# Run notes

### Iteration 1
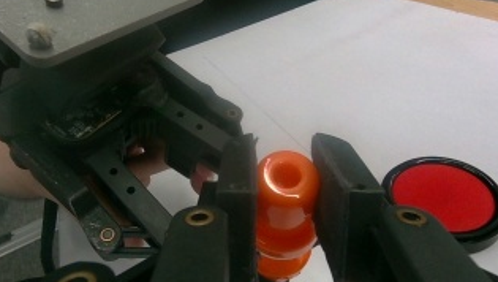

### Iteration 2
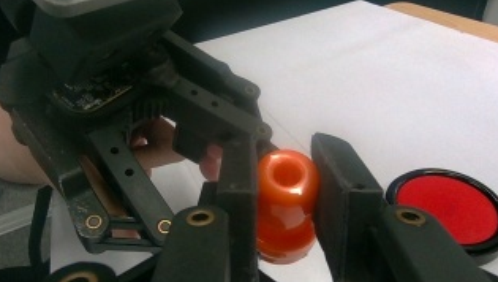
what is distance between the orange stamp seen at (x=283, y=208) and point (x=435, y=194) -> Around 16.8cm
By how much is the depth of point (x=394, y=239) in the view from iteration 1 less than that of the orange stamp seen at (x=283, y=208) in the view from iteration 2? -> 2.9cm
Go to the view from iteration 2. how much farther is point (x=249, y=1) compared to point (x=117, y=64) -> Around 43.6cm
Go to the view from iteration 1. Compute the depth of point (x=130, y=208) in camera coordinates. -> Around 12.5cm
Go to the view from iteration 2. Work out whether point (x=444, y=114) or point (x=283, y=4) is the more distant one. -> Point (x=283, y=4)
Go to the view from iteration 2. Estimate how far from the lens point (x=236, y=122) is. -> Around 14.5cm
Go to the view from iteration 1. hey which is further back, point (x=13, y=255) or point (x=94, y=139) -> Point (x=13, y=255)
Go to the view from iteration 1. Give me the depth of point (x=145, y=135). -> Around 15.9cm
